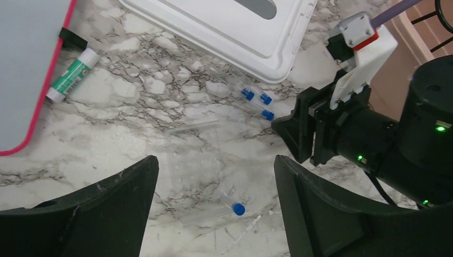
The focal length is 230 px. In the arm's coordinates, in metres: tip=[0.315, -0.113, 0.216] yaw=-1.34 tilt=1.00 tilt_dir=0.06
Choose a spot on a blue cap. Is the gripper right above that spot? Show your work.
Blue cap: at (238, 208)
Spot straight below the gripper: (186, 157)
Error right in the image ≈ 0.055 m
Error up in the image ≈ -0.059 m
Image right, in the arm's axes = (cos(yaw), sin(yaw)) = (cos(-1.34), sin(-1.34)) = (0.229, -0.973)
Image up, in the arm's axes = (-sin(yaw), cos(yaw)) = (0.973, 0.229)
Move = error right · image right + error up · image up = 0.055 · (0.229, -0.973) + (-0.059) · (0.973, 0.229) = (-0.045, -0.067) m
Goal = tip + move = (0.315, -0.113) + (-0.045, -0.067) = (0.270, -0.180) m
Distance to move = √((-0.045)² + (-0.067)²) = 0.081 m
Lined up (within 0.02 m)? 0.081 ≥ 0.02, so no
